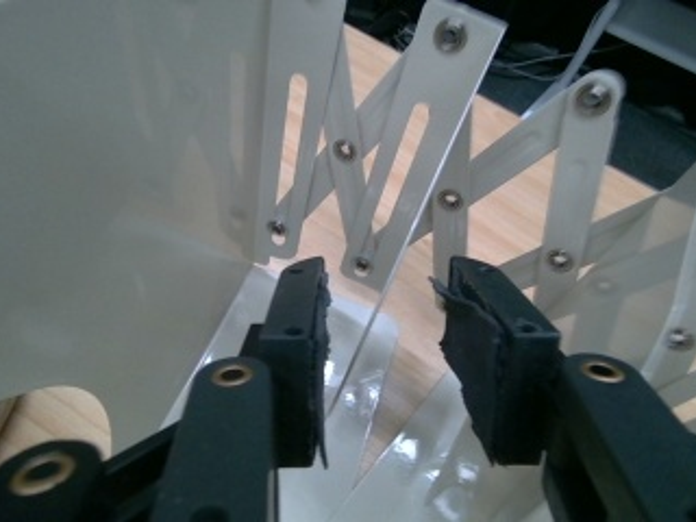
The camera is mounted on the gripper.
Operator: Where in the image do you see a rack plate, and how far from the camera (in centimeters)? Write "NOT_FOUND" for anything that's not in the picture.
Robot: column 366, row 359, 24 cm
